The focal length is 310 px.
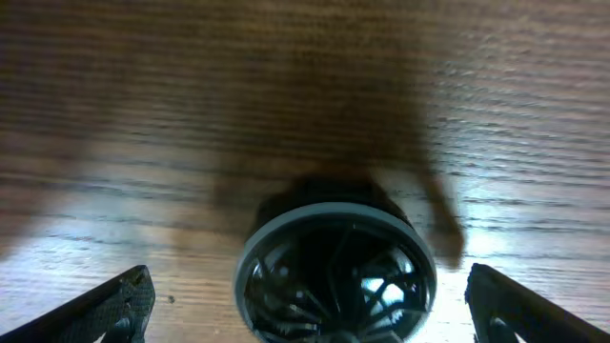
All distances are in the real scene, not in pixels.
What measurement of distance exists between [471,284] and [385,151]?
0.04 m

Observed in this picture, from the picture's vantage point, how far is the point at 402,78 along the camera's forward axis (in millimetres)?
80

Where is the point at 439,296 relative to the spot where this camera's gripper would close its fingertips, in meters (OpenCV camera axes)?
(0.049, 0.010, 0.013)

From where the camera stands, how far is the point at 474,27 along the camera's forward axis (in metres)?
0.07

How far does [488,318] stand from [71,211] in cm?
12.5

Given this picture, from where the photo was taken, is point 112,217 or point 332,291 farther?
point 112,217

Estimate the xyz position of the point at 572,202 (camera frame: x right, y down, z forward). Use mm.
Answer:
(82, 10, 93)

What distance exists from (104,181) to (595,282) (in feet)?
0.54

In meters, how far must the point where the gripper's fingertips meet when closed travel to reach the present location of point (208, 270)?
0.03

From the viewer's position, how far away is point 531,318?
0.212 feet

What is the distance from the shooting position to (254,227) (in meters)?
0.10

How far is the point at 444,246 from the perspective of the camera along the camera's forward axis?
10.0cm

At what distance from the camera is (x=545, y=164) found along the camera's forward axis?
0.291ft

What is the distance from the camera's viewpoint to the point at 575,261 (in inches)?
3.99

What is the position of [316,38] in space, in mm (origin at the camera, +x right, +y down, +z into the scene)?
(4, -33, 76)

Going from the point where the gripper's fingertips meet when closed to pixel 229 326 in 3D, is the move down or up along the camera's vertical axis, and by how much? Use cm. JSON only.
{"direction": "down", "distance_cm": 2.4}

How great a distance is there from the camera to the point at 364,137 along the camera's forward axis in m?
0.09

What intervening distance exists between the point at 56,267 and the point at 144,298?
39mm

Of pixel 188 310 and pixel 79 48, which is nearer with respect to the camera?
pixel 79 48

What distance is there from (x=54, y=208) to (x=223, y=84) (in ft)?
0.23

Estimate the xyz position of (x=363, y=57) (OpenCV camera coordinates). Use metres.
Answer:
(0.015, -0.028, 0.078)

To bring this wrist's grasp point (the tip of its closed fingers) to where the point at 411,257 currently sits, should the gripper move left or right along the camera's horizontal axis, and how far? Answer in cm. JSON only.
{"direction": "right", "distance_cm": 2.8}

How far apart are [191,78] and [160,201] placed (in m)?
0.04

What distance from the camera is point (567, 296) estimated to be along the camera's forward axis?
4.22 inches
